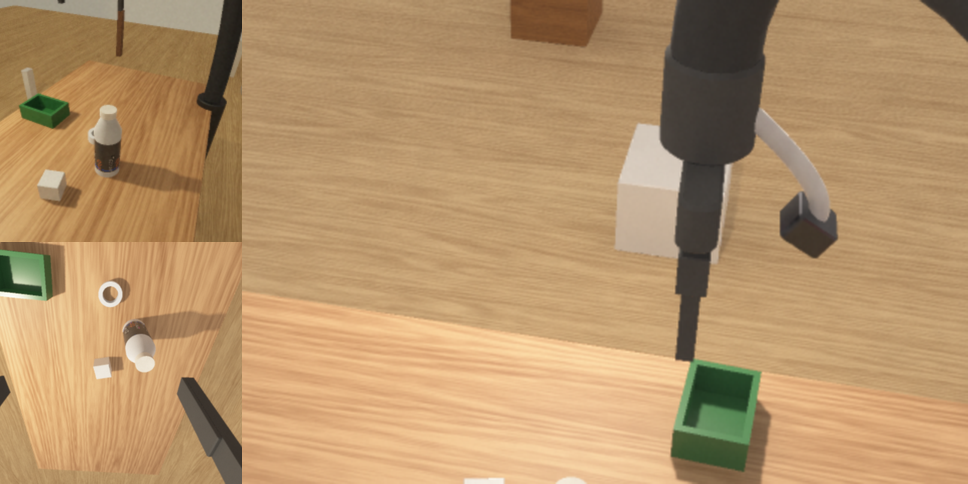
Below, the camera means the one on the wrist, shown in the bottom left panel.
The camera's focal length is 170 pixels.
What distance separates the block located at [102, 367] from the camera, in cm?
40.7 centimeters.
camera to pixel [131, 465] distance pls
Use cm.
71.1 centimeters.
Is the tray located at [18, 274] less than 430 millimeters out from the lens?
Yes.
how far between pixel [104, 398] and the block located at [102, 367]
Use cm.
14.1 centimeters.
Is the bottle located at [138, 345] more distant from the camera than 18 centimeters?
Yes.
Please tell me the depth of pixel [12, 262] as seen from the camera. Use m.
0.311 meters.
